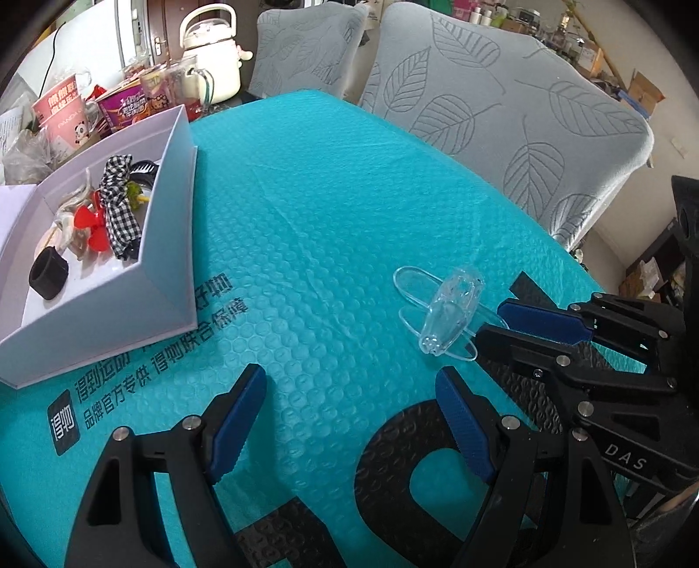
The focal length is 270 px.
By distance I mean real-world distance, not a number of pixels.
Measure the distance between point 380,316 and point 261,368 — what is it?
0.07m

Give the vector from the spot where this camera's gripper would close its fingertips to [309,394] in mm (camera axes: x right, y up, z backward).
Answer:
(-18, -11, 12)

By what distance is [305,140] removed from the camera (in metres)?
0.23

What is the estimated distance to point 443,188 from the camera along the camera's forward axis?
0.20 meters

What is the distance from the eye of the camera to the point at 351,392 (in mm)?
120

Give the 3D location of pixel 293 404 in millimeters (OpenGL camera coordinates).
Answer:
(-25, -50, -115)

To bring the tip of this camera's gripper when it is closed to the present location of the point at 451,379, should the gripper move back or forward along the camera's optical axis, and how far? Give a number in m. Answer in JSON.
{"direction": "back", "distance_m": 0.031}

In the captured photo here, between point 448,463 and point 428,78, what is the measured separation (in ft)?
1.48

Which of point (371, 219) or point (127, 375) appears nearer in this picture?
point (127, 375)

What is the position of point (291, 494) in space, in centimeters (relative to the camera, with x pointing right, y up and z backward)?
(-2.5, -8.8, -9.3)

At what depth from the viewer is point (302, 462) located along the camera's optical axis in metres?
0.10

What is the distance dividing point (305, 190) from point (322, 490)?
191 mm

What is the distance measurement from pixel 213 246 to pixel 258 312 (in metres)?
0.06

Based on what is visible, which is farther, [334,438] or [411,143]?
[411,143]

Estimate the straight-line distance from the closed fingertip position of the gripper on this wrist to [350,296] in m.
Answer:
0.04

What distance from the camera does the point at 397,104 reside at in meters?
0.33

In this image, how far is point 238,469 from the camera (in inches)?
3.77

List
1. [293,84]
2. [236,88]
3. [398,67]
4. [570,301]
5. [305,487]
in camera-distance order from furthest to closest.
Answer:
1. [293,84]
2. [236,88]
3. [398,67]
4. [570,301]
5. [305,487]

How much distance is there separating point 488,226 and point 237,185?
202mm

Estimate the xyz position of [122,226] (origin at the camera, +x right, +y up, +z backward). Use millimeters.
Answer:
(-152, 47, -129)

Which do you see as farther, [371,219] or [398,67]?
[398,67]

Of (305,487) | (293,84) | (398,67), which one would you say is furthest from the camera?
(293,84)

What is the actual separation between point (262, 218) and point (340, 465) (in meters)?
0.16

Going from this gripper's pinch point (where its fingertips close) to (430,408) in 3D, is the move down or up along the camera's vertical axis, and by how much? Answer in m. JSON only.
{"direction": "down", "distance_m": 0.020}

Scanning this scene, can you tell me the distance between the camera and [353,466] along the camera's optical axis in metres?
0.10

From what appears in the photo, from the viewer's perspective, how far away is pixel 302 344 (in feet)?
0.43

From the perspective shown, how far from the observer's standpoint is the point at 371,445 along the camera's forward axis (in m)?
0.11
